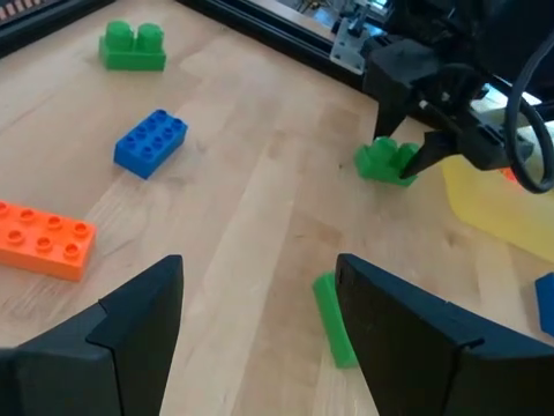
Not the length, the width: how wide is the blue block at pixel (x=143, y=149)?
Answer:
3.3 centimetres
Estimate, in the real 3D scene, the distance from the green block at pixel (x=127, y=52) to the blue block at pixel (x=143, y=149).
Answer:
14.4 centimetres
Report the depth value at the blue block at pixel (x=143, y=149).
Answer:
28.9 centimetres
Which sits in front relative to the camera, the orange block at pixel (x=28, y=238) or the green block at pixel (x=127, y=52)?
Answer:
The orange block
